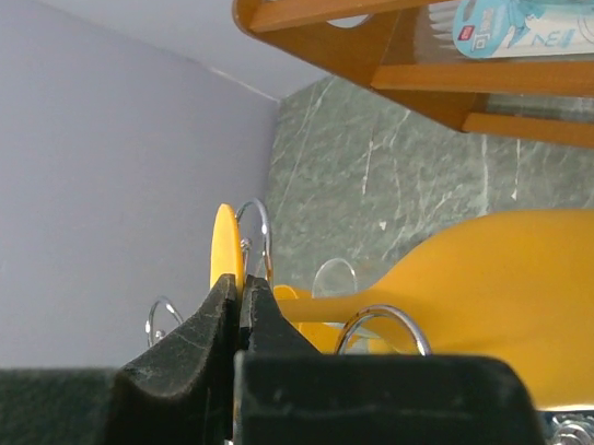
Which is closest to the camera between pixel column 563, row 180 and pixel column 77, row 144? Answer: Pixel column 563, row 180
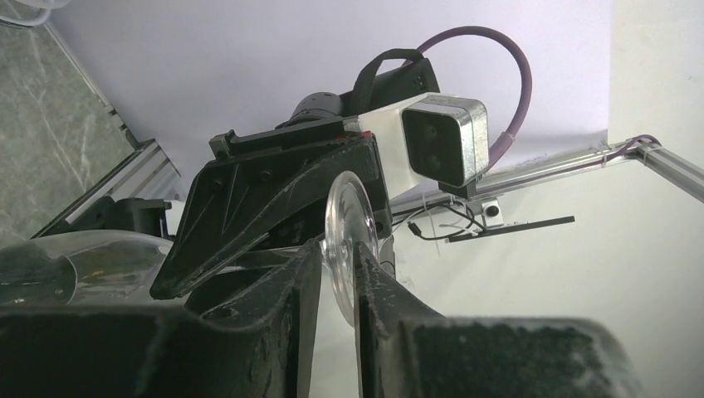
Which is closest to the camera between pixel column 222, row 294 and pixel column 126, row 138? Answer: Pixel column 222, row 294
